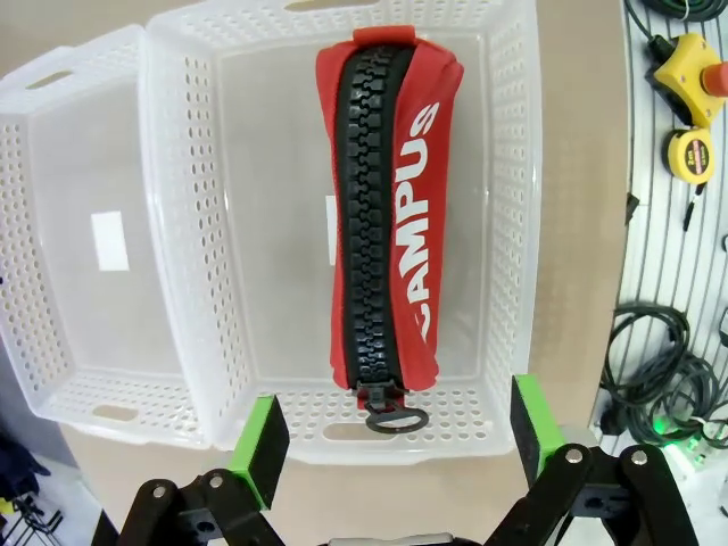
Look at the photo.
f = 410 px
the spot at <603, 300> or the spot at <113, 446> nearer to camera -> spot at <603, 300>
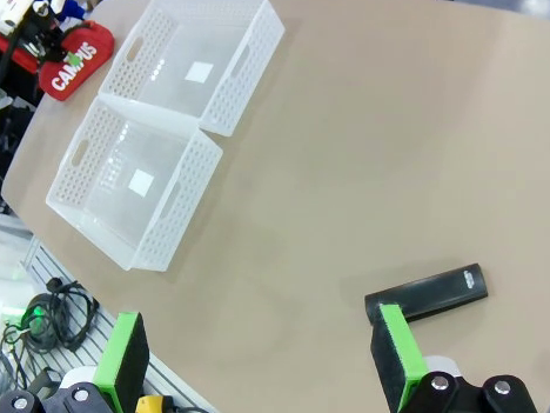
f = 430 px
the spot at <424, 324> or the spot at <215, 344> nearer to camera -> spot at <424, 324>
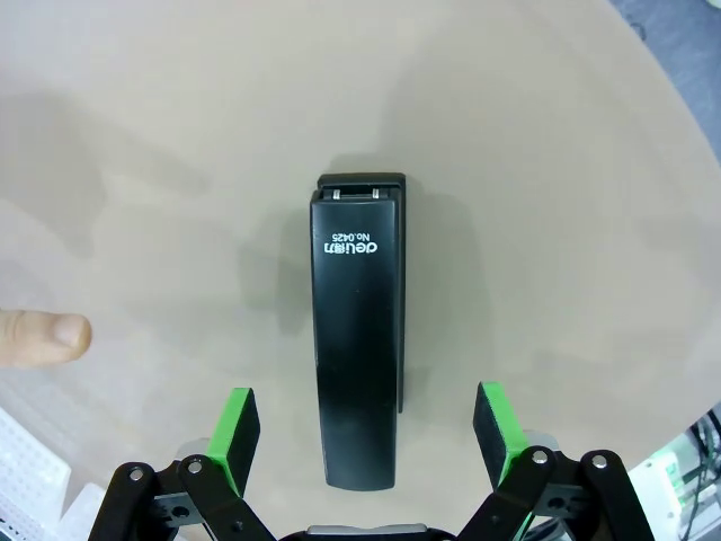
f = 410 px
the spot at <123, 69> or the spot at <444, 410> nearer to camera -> spot at <123, 69>
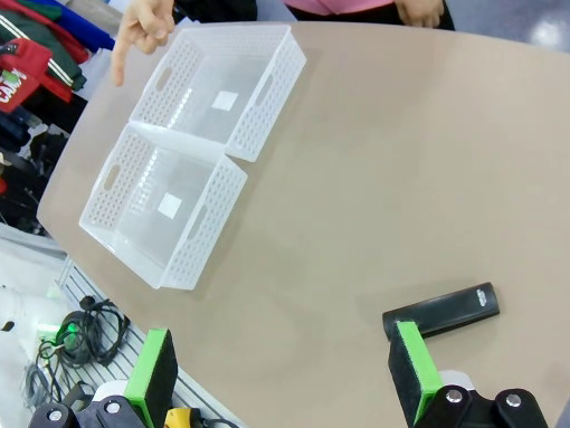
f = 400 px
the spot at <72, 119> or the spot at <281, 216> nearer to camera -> spot at <281, 216>
